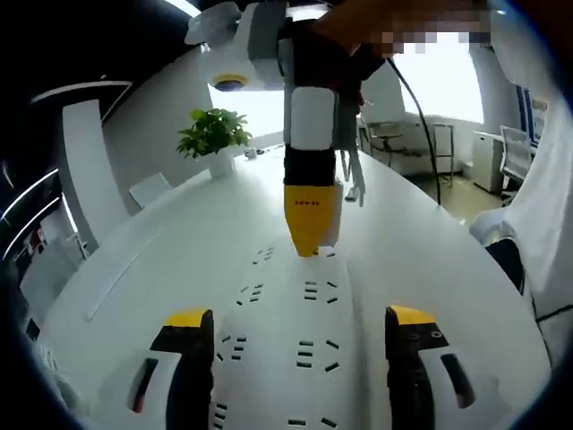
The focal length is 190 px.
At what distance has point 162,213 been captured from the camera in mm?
568

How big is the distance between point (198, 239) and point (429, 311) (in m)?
0.336

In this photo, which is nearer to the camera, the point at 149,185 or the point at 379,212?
the point at 379,212

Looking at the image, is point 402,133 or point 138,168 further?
point 138,168

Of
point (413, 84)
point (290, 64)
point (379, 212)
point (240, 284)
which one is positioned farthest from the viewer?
point (413, 84)

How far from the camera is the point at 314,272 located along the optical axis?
13.5 centimetres

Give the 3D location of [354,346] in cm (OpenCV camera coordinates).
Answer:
(3.3, 6.8, 8.6)

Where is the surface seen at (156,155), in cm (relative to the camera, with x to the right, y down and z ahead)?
(-205.5, -100.4, 209.9)

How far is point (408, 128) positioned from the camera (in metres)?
1.777

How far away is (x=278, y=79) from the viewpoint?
116mm

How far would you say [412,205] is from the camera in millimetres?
233

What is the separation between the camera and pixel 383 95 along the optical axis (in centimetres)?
166.2

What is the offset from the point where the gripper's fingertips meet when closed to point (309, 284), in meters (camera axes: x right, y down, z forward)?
(0.012, -0.008, 0.002)

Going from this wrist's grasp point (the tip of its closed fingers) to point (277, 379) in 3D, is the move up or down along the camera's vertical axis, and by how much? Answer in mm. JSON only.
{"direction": "down", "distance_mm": 28}

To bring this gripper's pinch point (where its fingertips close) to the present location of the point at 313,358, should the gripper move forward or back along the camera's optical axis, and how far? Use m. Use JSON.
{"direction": "back", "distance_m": 0.044}

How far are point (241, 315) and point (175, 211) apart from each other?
0.548 metres

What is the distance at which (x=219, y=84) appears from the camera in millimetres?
103

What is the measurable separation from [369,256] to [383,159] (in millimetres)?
2199

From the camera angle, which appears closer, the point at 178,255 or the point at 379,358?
the point at 379,358

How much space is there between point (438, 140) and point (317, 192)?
2.577m

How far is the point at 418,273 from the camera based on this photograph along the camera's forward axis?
0.449 ft

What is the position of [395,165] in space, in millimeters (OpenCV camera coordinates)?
(1203, -705, 1989)

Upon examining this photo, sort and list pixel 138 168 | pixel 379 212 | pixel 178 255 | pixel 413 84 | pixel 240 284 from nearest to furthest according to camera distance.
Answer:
pixel 240 284, pixel 379 212, pixel 178 255, pixel 413 84, pixel 138 168

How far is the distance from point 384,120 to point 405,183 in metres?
2.062

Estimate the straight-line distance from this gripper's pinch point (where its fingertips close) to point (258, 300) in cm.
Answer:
2.4

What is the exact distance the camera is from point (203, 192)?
0.638 meters

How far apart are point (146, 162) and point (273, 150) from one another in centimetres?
233.0
